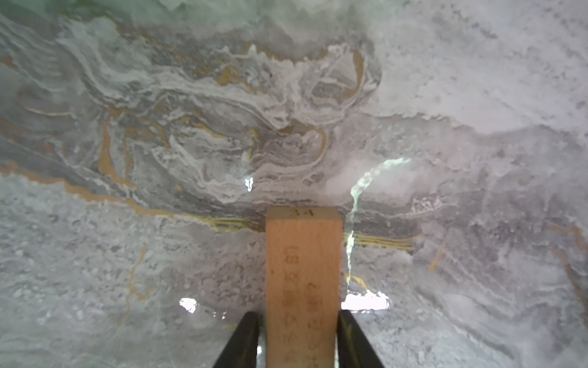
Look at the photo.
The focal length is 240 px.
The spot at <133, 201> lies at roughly 8.7 centimeters from the camera.
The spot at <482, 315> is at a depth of 10.3 centimeters.
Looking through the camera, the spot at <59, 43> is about 7.8 centimeters away.
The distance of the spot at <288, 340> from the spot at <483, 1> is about 12.7 centimeters.
